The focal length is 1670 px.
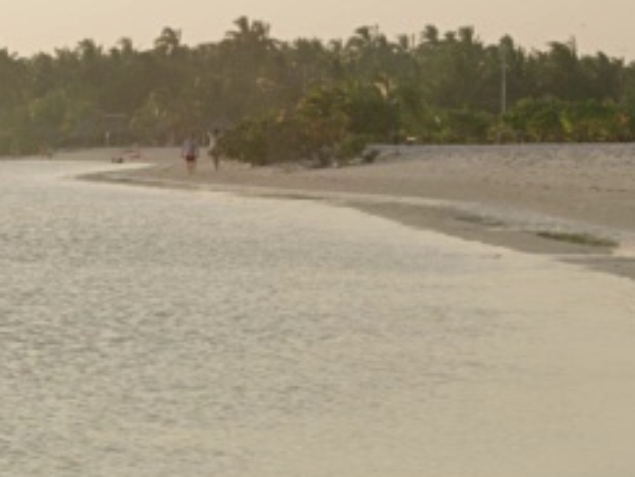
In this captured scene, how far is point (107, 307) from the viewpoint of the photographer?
18.9m

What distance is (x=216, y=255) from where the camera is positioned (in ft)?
88.6

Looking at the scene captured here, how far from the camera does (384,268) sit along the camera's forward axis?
23021mm

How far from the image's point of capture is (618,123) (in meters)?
73.9

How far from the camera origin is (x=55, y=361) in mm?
14156

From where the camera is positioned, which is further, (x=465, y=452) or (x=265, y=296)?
(x=265, y=296)

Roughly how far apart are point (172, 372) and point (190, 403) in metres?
1.73

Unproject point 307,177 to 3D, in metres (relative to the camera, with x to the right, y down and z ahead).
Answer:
(-0.41, -2.42, 66.94)

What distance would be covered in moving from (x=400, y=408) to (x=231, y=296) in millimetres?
8779

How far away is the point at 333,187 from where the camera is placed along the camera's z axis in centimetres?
5780

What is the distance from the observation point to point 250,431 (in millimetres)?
10183

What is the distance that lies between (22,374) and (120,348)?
1684 millimetres

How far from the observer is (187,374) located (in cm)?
1293

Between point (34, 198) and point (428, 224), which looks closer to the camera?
point (428, 224)

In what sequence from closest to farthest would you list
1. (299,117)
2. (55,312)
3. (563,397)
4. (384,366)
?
1. (563,397)
2. (384,366)
3. (55,312)
4. (299,117)

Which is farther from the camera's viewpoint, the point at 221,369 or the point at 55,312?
the point at 55,312

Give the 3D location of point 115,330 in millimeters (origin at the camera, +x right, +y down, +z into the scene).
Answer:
(-1988, 905, 16415)

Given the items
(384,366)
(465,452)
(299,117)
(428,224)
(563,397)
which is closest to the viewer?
(465,452)

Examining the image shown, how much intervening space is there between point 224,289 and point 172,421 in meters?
9.93

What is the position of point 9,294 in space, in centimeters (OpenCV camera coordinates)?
(-394, 71, 2134)

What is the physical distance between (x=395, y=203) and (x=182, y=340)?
1145 inches

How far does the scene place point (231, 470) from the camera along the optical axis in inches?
350

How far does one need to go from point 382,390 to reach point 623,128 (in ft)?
207
